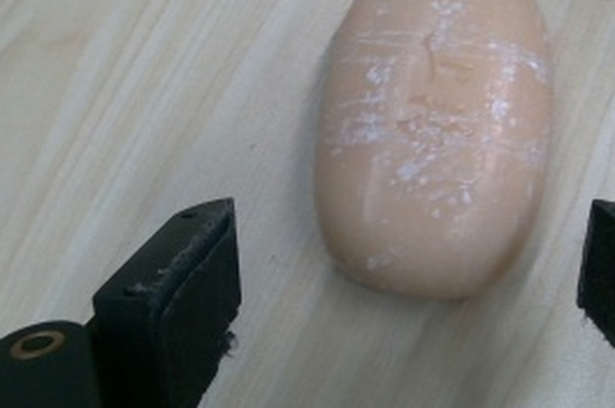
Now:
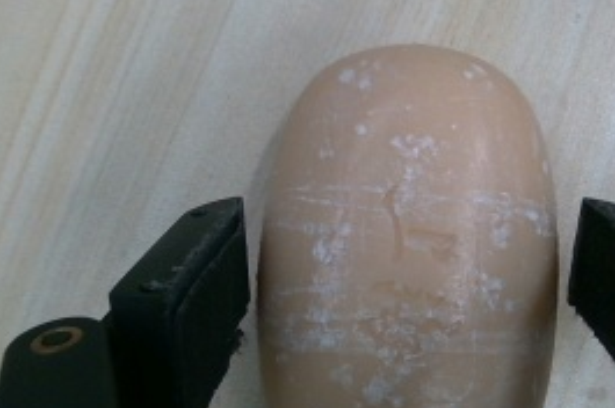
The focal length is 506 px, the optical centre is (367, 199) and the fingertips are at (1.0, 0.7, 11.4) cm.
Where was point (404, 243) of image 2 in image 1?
[436, 70]
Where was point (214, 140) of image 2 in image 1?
[291, 33]
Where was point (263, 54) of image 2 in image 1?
out of view
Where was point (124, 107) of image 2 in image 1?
[224, 5]
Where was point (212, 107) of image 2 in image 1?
[292, 9]
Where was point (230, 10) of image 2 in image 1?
out of view
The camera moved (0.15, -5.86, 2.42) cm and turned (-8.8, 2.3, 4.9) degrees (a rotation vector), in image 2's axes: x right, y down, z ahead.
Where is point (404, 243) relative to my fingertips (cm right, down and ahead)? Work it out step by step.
Match in image 1: (436, 70)
Lens distortion: small
Corrected for the turn = (436, 70) rotated by (8.8, -2.3, -4.9) degrees = (403, -21)
Shift in y = -21 - 243 = -264 px
Pixels from centre = -21 - 199 = -220 px
Depth = (focal length * move down - pixels from centre * move ahead) / shift = (506 * (-5.86) - (-220) * 2.42) / (-264) = (-2965.16 - (-532.4)) / (-264) = -2432.76 / (-264) = 9.2 cm
Right of the camera = (x - centre x) * depth / focal length = (404 - 367) * 9.2 / 506 = 0.7 cm
Down from the camera = (y - centre y) * depth / focal length = (243 - 199) * 9.2 / 506 = 0.8 cm
Offset = (right, down, depth) - fingertips = (0.7, 0.8, 9.2) - (1.0, 0.7, 11.4) = (-0.3, 0.1, -2.2) cm
Between the fingers? yes
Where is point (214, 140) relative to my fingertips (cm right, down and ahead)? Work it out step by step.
Match in image 1: (291, 33)
Lens distortion: small
Corrected for the turn = (291, 33) rotated by (8.8, -2.3, -4.9) degrees = (246, -51)
Shift in y = -51 - 140 = -191 px
Pixels from centre = -51 - 199 = -250 px
Depth = (focal length * move down - pixels from centre * move ahead) / shift = (506 * (-5.86) - (-250) * 2.42) / (-191) = (-2965.16 - (-605)) / (-191) = -2360.16 / (-191) = 12.4 cm
Right of the camera = (x - centre x) * depth / focal length = (214 - 367) * 12.4 / 506 = -3.7 cm
Down from the camera = (y - centre y) * depth / focal length = (140 - 199) * 12.4 / 506 = -1.4 cm
Offset = (right, down, depth) - fingertips = (-3.7, -1.4, 12.4) - (1.0, 0.7, 11.4) = (-4.7, -2.1, 1.0) cm
Between the fingers? no
